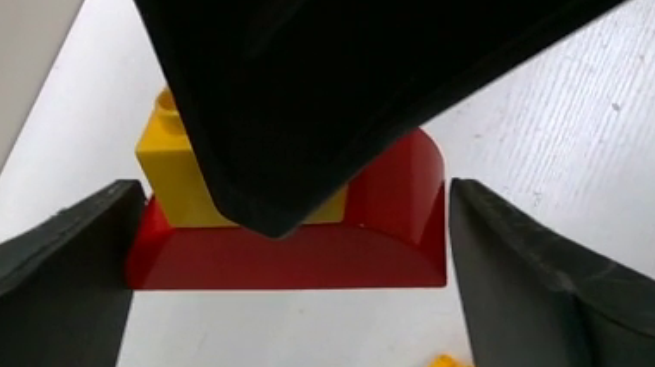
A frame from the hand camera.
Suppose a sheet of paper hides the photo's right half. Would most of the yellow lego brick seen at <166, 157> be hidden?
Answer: no
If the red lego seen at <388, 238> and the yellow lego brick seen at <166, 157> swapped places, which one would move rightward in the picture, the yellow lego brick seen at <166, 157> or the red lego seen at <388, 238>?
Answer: the yellow lego brick
